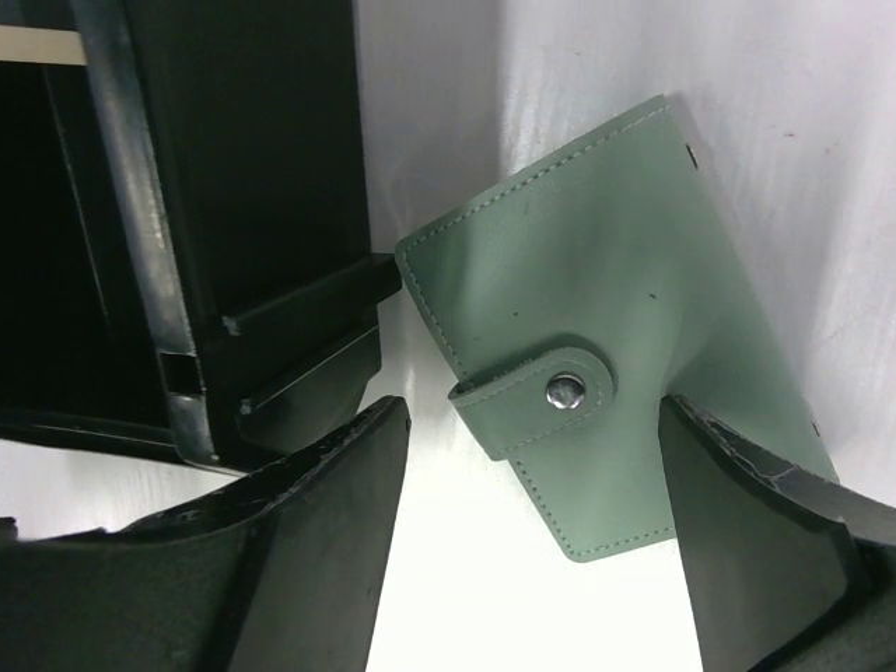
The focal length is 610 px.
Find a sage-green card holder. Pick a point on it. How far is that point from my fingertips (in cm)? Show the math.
Where the fingertips would meet: at (530, 406), depth ≈ 15.0 cm
Sage-green card holder: at (576, 280), depth ≈ 14.7 cm
Ahead = object depth - fingertip depth = 14.7 - 15.0 = -0.3 cm
Right of the fingertips ≈ 1.1 cm
Down from the fingertips ≈ -3.1 cm
Total distance = √(ahead² + right² + down²) = √((-0.3)² + 1.1² + (-3.1)²) = 3.3 cm
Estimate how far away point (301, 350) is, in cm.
12.1
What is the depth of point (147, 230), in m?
0.09
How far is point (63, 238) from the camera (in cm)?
18.1
